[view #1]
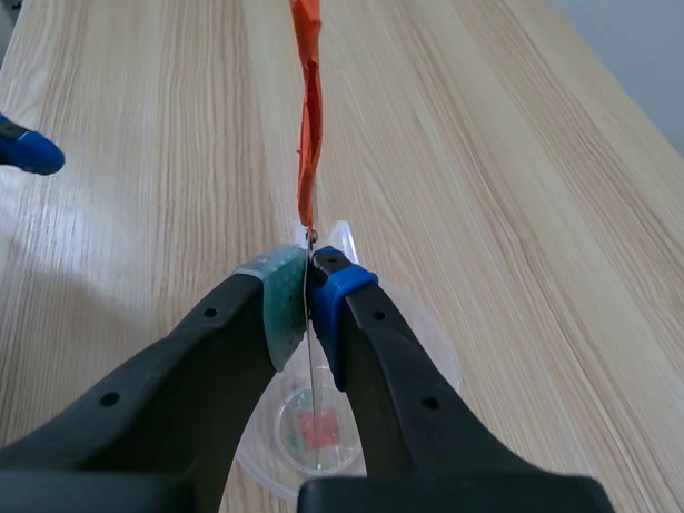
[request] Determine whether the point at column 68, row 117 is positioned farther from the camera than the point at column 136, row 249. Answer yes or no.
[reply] yes
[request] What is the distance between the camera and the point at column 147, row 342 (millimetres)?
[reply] 253 millimetres
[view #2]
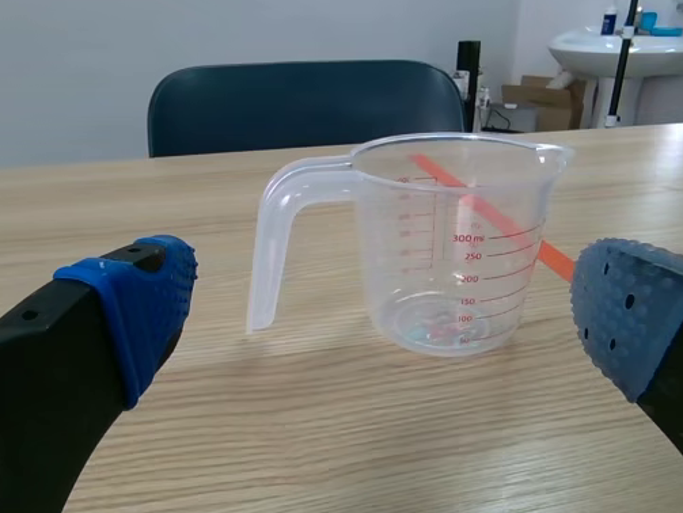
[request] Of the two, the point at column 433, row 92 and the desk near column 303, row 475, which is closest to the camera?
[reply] the desk near column 303, row 475
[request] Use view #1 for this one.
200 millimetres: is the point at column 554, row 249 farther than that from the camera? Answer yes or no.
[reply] yes
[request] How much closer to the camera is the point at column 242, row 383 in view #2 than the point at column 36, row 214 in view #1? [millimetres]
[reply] 56 millimetres
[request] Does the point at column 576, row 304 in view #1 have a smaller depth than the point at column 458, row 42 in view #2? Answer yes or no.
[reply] yes
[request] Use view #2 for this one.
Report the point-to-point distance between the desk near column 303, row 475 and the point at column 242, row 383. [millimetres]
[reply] 60 millimetres
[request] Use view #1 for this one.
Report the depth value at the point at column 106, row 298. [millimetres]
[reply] 263 millimetres
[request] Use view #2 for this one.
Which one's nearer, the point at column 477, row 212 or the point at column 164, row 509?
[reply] the point at column 164, row 509
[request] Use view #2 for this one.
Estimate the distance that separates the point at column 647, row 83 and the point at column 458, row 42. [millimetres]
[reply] 921 millimetres
